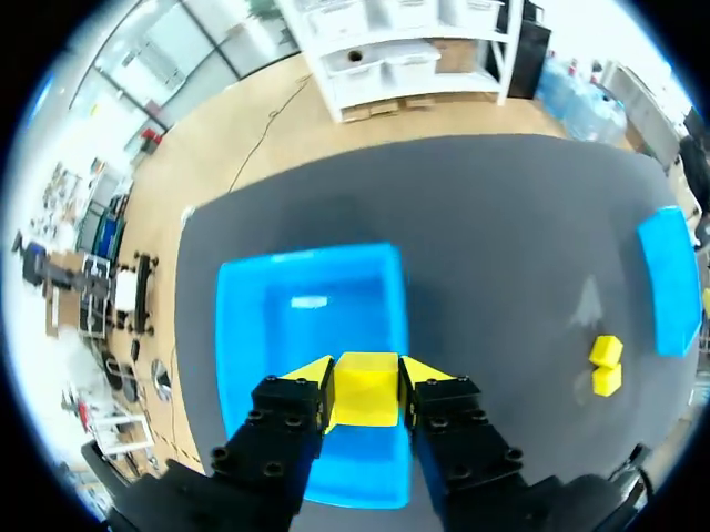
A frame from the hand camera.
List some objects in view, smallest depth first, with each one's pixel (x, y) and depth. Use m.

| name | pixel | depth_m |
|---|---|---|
| blue plastic bin | [276, 314] | 0.246 |
| white shelf | [463, 81] | 0.974 |
| cardboard box | [425, 101] | 1.111 |
| cardboard box | [386, 106] | 1.154 |
| cardboard box | [358, 112] | 1.191 |

